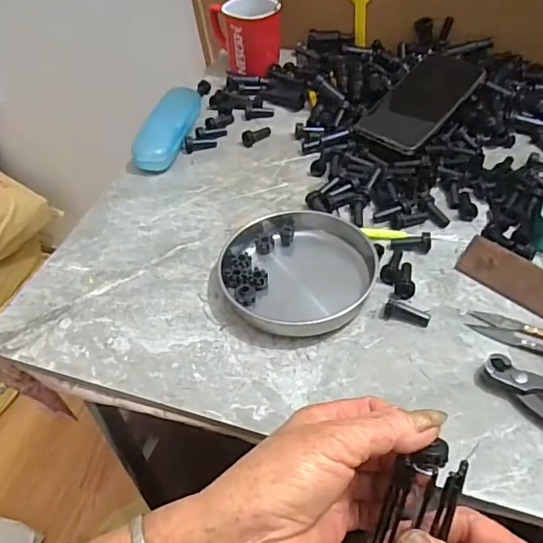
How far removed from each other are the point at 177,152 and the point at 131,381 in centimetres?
31.3

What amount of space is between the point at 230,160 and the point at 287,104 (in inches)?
5.46

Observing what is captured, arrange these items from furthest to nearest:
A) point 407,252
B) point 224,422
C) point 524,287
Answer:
point 407,252 → point 524,287 → point 224,422

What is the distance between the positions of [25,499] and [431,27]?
120.7cm

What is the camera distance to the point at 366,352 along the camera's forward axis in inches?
17.26

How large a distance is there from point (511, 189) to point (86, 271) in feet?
1.456

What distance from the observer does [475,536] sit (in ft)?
0.955

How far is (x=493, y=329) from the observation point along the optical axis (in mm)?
450

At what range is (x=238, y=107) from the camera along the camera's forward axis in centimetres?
69.9

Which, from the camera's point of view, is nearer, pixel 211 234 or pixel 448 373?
pixel 448 373

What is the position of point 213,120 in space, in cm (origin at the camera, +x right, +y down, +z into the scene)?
(-7.4, -19.3, 67.3)

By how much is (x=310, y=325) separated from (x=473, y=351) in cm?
13.6

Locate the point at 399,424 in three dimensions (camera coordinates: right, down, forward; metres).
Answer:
(0.064, 0.077, 0.264)

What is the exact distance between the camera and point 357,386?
41.8 centimetres

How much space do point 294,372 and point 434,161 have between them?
296 millimetres

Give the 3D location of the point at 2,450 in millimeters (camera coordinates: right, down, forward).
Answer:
(-619, 413, 1211)

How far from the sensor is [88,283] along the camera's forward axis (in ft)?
1.658

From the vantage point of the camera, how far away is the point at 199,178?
0.613 meters

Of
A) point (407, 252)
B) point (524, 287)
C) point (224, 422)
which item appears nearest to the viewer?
point (224, 422)

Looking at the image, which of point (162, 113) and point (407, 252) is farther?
point (162, 113)

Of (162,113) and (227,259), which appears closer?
(227,259)

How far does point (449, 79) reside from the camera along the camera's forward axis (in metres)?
0.625

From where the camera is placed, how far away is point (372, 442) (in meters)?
0.258
